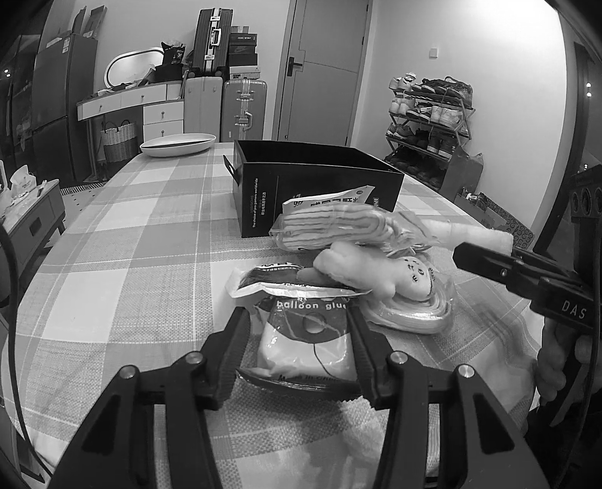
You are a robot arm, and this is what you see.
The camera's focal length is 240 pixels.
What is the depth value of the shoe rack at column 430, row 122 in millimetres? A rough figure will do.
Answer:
1263
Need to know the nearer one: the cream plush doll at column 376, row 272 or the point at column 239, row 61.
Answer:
cream plush doll at column 376, row 272
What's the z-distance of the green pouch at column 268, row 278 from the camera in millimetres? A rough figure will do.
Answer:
134
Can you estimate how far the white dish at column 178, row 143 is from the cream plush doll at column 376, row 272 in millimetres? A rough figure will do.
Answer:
477
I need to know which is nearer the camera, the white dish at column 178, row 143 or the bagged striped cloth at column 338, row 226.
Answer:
bagged striped cloth
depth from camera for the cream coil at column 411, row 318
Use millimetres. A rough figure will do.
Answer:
141
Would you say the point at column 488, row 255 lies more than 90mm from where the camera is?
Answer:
yes
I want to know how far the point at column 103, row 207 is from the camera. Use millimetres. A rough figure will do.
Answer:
241
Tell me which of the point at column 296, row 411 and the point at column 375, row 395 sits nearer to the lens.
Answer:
point at column 375, row 395
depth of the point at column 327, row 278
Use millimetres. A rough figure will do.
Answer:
137
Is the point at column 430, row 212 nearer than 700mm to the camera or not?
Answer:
yes
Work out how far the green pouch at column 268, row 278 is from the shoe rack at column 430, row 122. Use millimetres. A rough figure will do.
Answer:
1667
